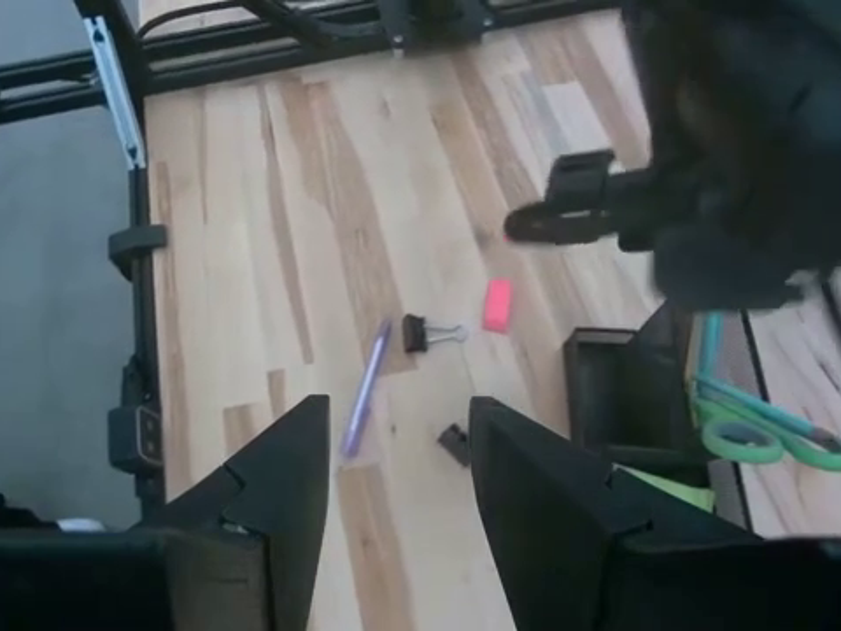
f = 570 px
<question>How much approach distance remains between the fingertips and the purple pen, in inches? Leave out the unit.</question>
<answer>12.6</answer>
<question>How far apart are the jaw tips and the green-handled scissors, in inches? Leave out the unit.</question>
<answer>13.4</answer>
<question>in gripper frame, up/down to the purple pen, in inches?</question>
<answer>8.3 down</answer>
<question>side-to-side offset of the purple pen from fingertips
I need it in inches.</question>
<answer>0.3 left</answer>
